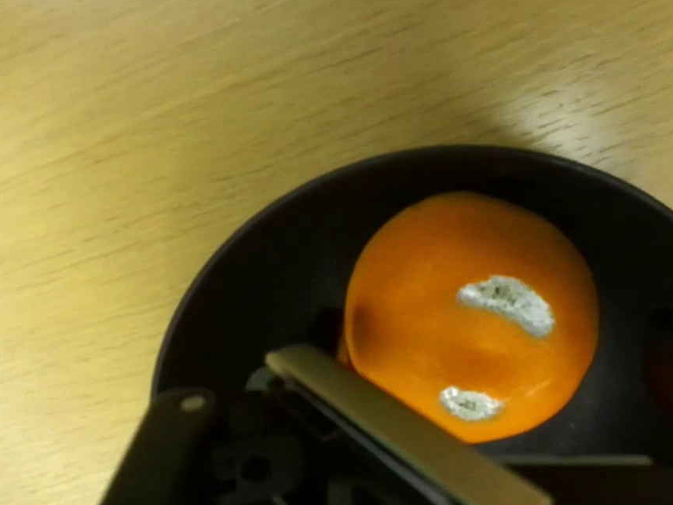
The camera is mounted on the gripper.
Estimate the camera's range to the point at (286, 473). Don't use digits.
eleven centimetres
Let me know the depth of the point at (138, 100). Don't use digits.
twenty-one centimetres
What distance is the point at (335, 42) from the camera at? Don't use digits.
nineteen centimetres
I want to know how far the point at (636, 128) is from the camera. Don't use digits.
nineteen centimetres
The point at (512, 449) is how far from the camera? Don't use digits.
twenty-two centimetres
